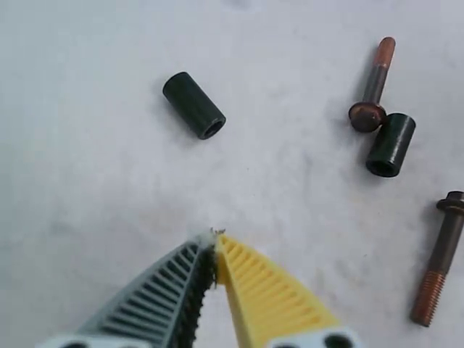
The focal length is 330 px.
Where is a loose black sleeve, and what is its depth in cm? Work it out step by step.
Position in the image: (193, 105)
Endpoints: (169, 78), (216, 132)
Apparent size = sqrt((216 - 169)^2 + (132 - 78)^2) = 72 px
Actual size ≈ 3.9 cm
Distance = focal length * actual size / apparent size = 330 * 3.9 / 72 = 17.9 cm
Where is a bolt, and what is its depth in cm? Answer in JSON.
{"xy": [376, 80], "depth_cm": 20.4}
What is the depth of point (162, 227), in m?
0.166
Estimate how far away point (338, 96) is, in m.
0.210
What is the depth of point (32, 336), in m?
0.142
